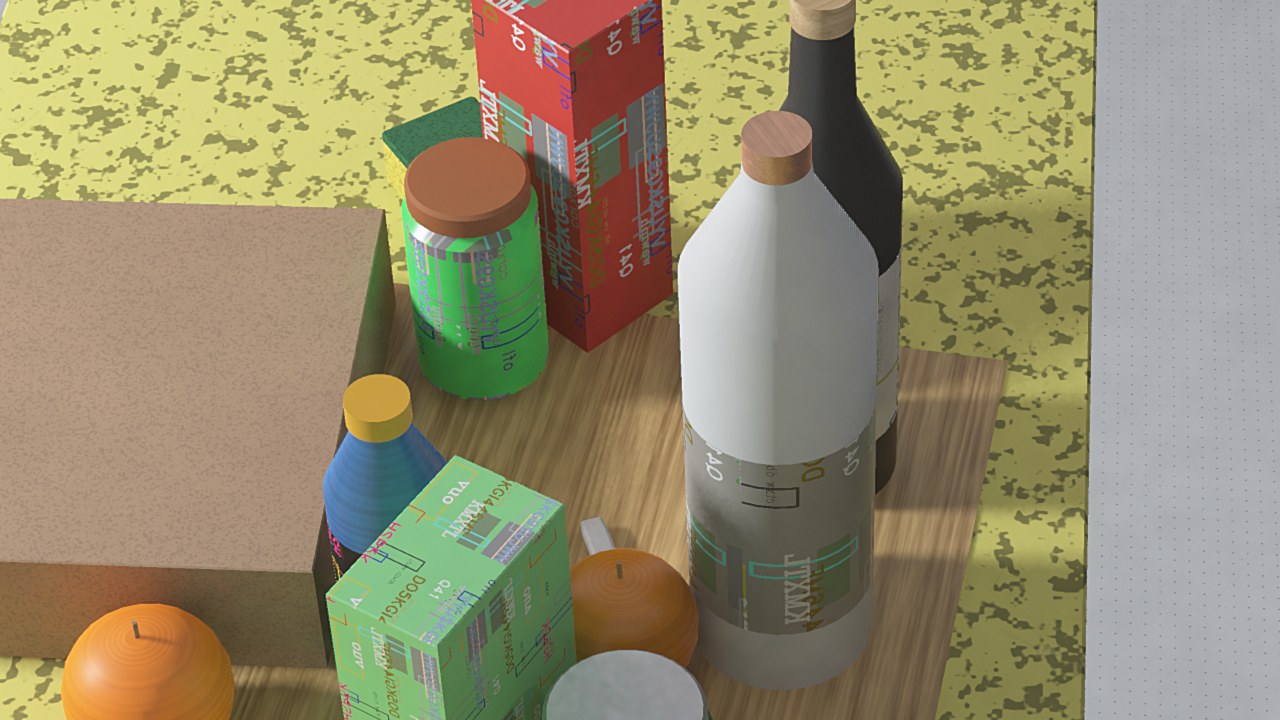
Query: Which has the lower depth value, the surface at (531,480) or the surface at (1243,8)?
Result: The surface at (531,480).
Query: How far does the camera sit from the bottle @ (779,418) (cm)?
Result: Approximately 150 centimetres.
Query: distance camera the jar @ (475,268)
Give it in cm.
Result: Approximately 171 centimetres.
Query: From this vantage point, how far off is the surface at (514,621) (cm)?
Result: Approximately 150 centimetres.
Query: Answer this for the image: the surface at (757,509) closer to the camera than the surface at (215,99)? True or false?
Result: True.
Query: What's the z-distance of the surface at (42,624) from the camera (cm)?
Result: Approximately 165 centimetres.
